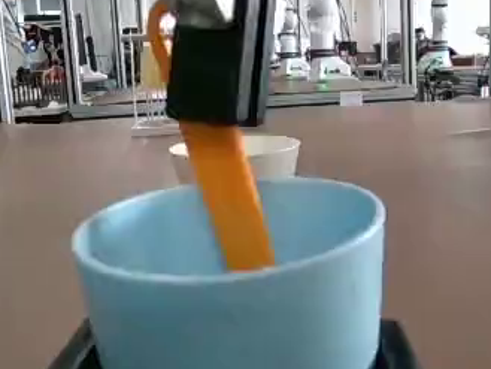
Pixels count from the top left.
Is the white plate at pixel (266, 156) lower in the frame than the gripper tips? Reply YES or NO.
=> NO.
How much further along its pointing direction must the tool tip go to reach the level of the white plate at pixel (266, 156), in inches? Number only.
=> 13.1
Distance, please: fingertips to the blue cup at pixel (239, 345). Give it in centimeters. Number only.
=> 5.8
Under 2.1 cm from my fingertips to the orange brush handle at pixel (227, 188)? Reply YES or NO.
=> NO.
